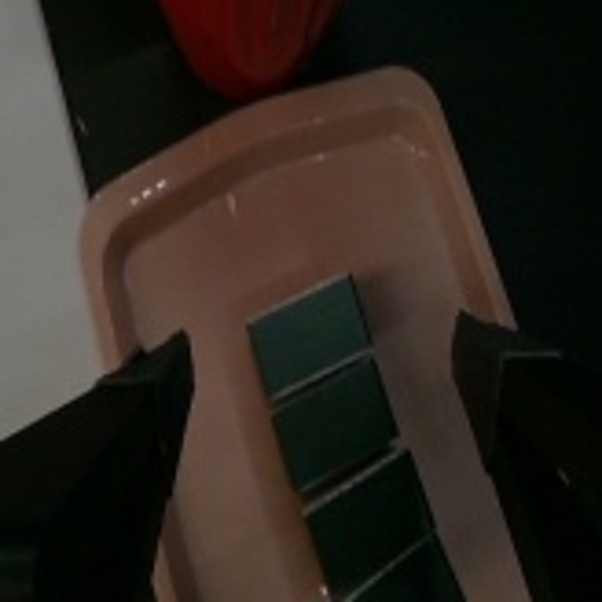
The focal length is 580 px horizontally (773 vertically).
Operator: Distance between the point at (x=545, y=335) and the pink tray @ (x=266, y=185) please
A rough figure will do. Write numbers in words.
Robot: Twelve centimetres.
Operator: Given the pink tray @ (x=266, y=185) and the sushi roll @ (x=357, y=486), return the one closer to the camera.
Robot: The sushi roll.
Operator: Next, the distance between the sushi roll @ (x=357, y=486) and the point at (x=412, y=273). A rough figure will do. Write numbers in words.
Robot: Seven centimetres.
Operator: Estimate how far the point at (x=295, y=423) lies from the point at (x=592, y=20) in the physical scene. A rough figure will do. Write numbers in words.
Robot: Twenty centimetres.
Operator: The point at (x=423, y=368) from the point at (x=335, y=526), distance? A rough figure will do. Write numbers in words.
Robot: Six centimetres.
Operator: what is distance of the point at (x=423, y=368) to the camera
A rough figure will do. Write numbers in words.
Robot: Twenty-three centimetres.
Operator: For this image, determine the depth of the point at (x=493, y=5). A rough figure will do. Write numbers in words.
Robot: Twenty-six centimetres.
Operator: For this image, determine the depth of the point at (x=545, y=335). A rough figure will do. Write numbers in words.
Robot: Twenty-four centimetres.
